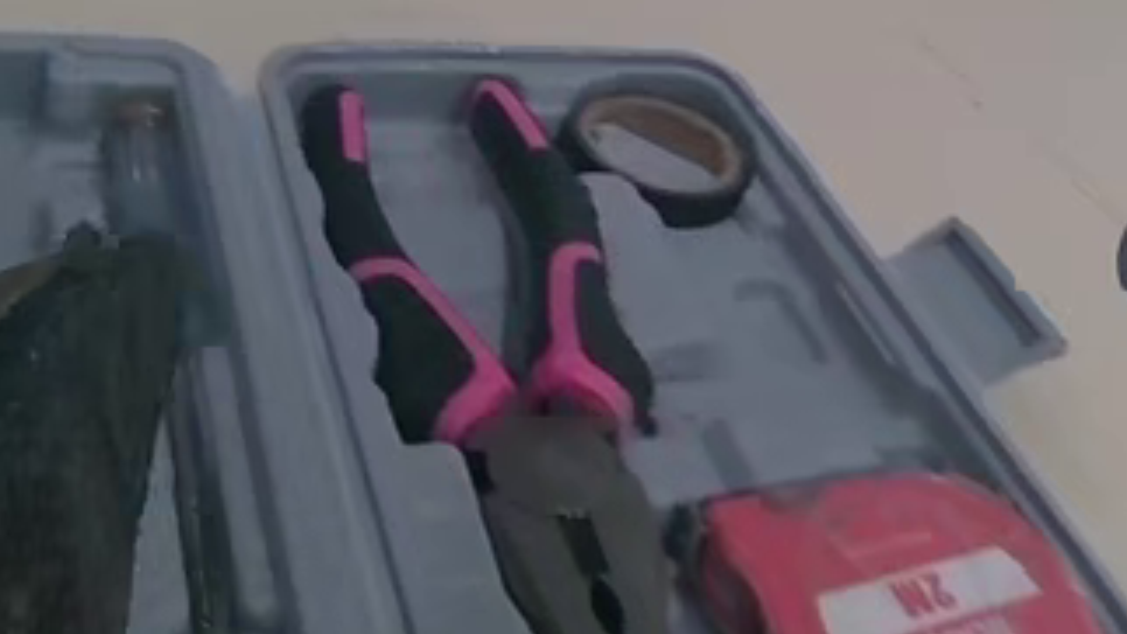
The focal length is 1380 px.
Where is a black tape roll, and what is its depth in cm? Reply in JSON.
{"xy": [624, 131], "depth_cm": 33.3}
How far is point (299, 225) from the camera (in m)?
0.264
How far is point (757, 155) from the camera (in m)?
0.328
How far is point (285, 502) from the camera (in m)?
0.210
